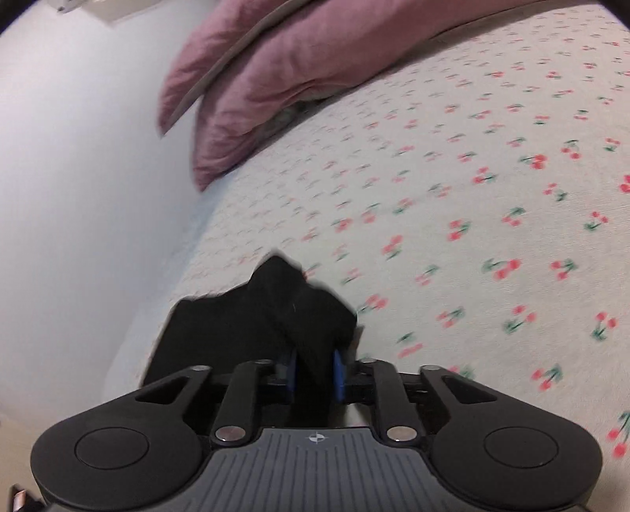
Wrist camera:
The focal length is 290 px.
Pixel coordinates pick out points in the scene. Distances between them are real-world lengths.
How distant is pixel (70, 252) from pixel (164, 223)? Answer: 0.472 m
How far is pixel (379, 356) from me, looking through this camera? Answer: 0.143 m
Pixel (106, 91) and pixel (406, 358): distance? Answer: 1.693 m
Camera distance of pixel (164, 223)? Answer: 1.203 m
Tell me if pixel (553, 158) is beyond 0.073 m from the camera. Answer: yep
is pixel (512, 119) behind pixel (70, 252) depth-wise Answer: nope
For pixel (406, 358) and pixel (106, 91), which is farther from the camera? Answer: pixel (106, 91)
